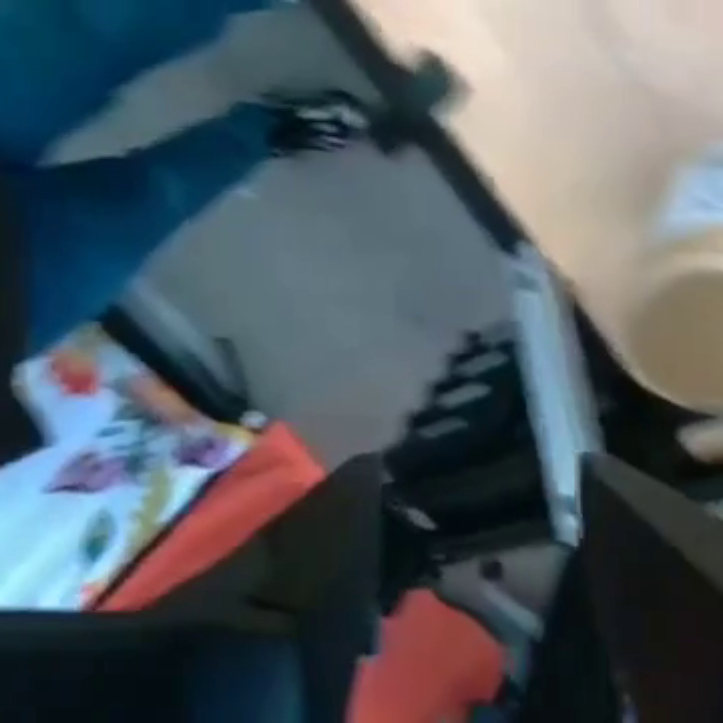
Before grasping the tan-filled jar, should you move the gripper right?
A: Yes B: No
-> A
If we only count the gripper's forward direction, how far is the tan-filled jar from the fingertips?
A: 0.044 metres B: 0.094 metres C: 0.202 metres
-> B
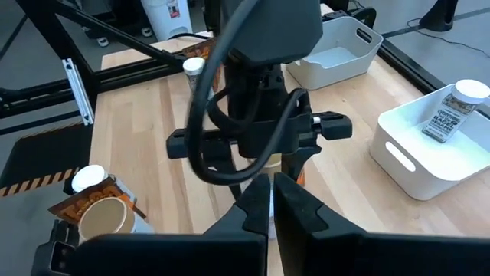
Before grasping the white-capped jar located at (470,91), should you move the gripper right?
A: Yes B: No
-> A
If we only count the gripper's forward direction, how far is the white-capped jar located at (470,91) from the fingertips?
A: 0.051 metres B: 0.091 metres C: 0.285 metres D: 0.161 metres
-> C
